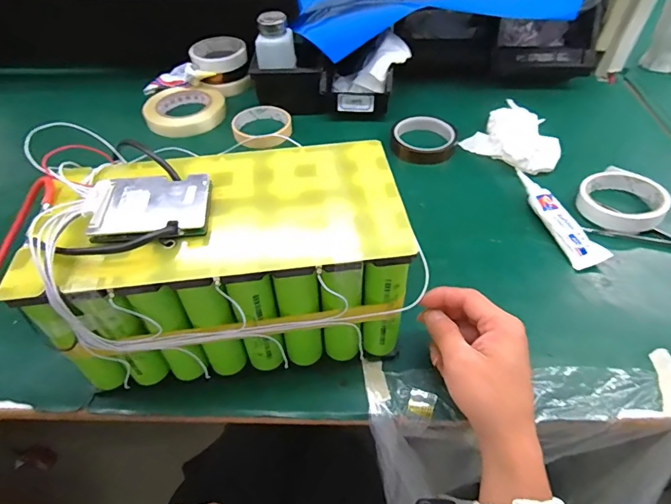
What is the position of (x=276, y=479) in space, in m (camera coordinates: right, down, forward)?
(-0.076, 0.292, 0.563)

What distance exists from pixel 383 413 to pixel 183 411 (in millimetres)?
173

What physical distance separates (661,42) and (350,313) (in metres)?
0.736

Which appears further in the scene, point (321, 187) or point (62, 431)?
point (62, 431)

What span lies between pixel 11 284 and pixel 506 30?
0.807 meters

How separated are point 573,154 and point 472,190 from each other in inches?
5.90

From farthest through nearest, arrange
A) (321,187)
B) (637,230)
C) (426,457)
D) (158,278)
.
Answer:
(426,457) > (637,230) > (321,187) > (158,278)

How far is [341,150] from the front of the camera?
382mm

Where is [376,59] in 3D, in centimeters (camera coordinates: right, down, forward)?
(6.0, -28.5, 65.1)

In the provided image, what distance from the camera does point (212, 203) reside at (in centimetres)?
33.7

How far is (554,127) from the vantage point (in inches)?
24.76

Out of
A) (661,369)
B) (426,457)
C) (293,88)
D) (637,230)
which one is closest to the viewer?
(661,369)

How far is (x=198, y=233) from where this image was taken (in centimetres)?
31.2

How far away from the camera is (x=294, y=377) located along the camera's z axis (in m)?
0.393

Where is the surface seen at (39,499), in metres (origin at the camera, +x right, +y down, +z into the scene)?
(-0.644, 0.536, 0.950)

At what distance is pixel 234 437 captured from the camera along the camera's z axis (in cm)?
58.5

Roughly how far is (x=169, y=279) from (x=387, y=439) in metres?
0.225

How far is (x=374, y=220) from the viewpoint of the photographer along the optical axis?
31.8 centimetres

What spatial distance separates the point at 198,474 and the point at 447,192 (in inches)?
19.10

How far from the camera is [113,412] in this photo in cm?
37.7

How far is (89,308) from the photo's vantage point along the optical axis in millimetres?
296

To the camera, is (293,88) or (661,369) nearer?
(661,369)

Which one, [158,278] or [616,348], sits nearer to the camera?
[158,278]
